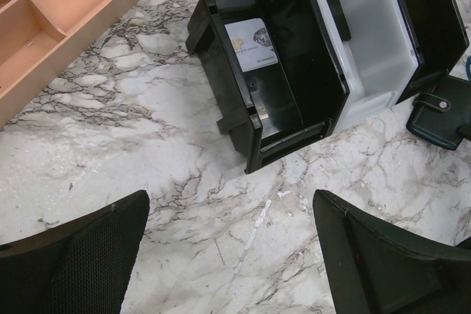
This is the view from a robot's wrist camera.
Q: How far do I shift left or right to line up with the card holder at x=445, y=107? I need it in centimeters. Return JSON. Use signs: + is right.
A: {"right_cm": 31.3}
Q: Would moving the gripper 50 cm in its pointing direction leave it still before the card holder at x=445, y=107? Return JSON.
A: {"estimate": false}
